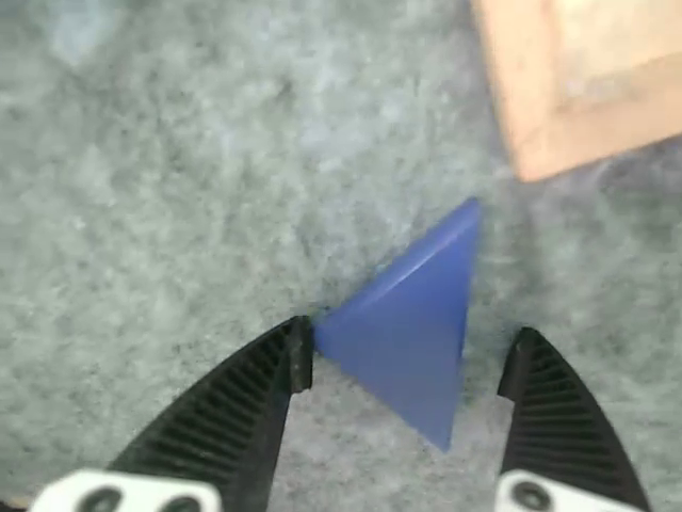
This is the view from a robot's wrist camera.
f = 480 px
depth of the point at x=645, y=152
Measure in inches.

About 3.8 in.

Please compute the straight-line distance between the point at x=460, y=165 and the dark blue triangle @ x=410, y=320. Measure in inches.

About 1.4 in.

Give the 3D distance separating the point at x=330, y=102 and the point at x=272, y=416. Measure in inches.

About 2.5 in.

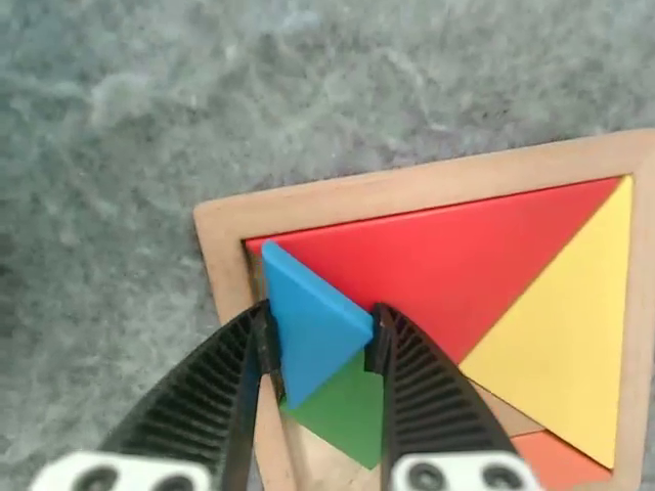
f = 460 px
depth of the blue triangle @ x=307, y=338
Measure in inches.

About 4.6 in.

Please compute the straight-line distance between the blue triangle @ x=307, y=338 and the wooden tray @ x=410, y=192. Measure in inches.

About 1.8 in.

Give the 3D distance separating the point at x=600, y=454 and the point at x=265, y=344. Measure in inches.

About 4.7 in.

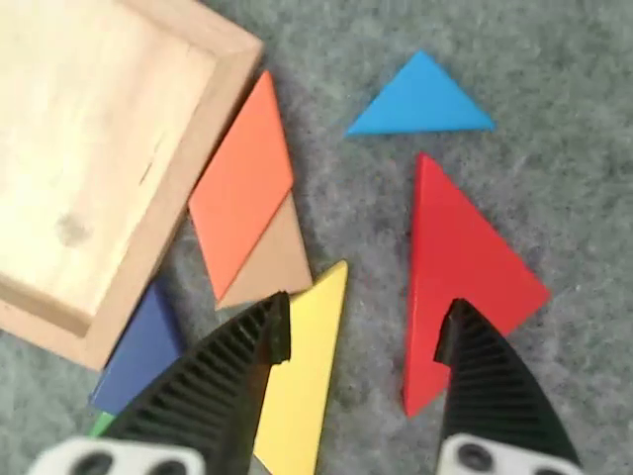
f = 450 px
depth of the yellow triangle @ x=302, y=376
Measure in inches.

About 6.4 in.

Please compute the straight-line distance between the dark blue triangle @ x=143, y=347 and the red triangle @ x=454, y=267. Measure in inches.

About 4.3 in.

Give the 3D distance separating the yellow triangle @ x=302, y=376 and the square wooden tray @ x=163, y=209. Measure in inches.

About 3.0 in.

